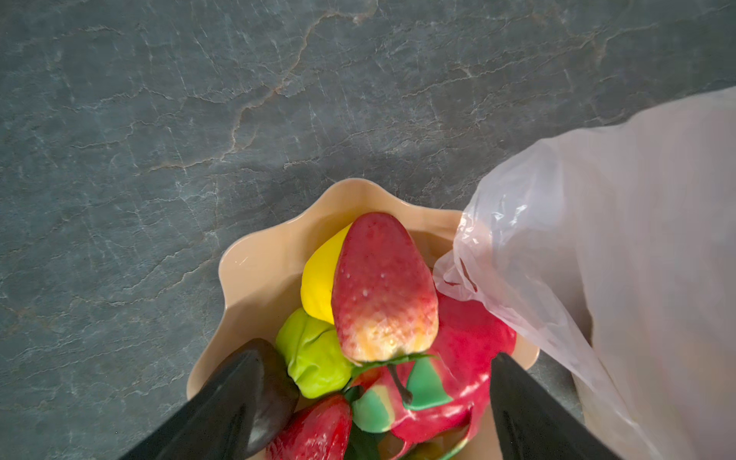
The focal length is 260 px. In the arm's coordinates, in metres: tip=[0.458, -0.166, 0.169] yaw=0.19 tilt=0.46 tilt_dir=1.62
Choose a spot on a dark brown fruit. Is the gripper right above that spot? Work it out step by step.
Dark brown fruit: at (270, 382)
Where the gripper would land: (367, 340)
Error right in the picture: about -0.061 m
Error up in the picture: about -0.049 m
Picture right, in the arm's axes = (cos(yaw), sin(yaw)) = (cos(0.19), sin(0.19)) = (0.982, 0.189)
Picture up, in the arm's axes = (-sin(yaw), cos(yaw)) = (-0.189, 0.982)
Move = error right * picture right + error up * picture up = -0.061 * (0.982, 0.189) + (-0.049) * (-0.189, 0.982) = (-0.051, -0.060) m
Target = tip + move = (0.458, -0.166) + (-0.051, -0.060) = (0.407, -0.226) m
Distance to move = sqrt((-0.051)^2 + (-0.060)^2) = 0.079 m
Lined up (within 0.02 m)? 0.079 >= 0.02, so no
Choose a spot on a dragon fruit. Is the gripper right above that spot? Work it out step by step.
Dragon fruit: at (470, 358)
Where the gripper would land: (367, 340)
Error right in the picture: about 0.061 m
Error up in the picture: about -0.025 m
Picture right, in the arm's axes = (cos(yaw), sin(yaw)) = (cos(0.19), sin(0.19)) = (0.982, 0.189)
Picture up, in the arm's axes = (-sin(yaw), cos(yaw)) = (-0.189, 0.982)
Move = error right * picture right + error up * picture up = 0.061 * (0.982, 0.189) + (-0.025) * (-0.189, 0.982) = (0.065, -0.013) m
Target = tip + move = (0.458, -0.166) + (0.065, -0.013) = (0.523, -0.179) m
Distance to move = sqrt(0.065^2 + (-0.013)^2) = 0.066 m
Lined up (within 0.02 m)? 0.066 >= 0.02, so no
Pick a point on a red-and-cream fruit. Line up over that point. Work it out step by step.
Red-and-cream fruit: at (382, 290)
Where the gripper would land: (367, 340)
Error right in the picture: about 0.008 m
Error up in the picture: about 0.020 m
Picture right, in the arm's axes = (cos(yaw), sin(yaw)) = (cos(0.19), sin(0.19)) = (0.982, 0.189)
Picture up, in the arm's axes = (-sin(yaw), cos(yaw)) = (-0.189, 0.982)
Move = error right * picture right + error up * picture up = 0.008 * (0.982, 0.189) + 0.020 * (-0.189, 0.982) = (0.004, 0.021) m
Target = tip + move = (0.458, -0.166) + (0.004, 0.021) = (0.462, -0.145) m
Distance to move = sqrt(0.004^2 + 0.021^2) = 0.021 m
Already lined up (within 0.02 m)? 0.021 >= 0.02, so no
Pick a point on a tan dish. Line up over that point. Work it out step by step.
Tan dish: at (255, 270)
Where the gripper would land: (367, 340)
Error right in the picture: about -0.081 m
Error up in the picture: about 0.015 m
Picture right, in the arm's axes = (cos(yaw), sin(yaw)) = (cos(0.19), sin(0.19)) = (0.982, 0.189)
Picture up, in the arm's axes = (-sin(yaw), cos(yaw)) = (-0.189, 0.982)
Move = error right * picture right + error up * picture up = -0.081 * (0.982, 0.189) + 0.015 * (-0.189, 0.982) = (-0.082, -0.001) m
Target = tip + move = (0.458, -0.166) + (-0.082, -0.001) = (0.376, -0.167) m
Distance to move = sqrt((-0.082)^2 + (-0.001)^2) = 0.082 m
Already lined up (within 0.02 m)? 0.082 >= 0.02, so no
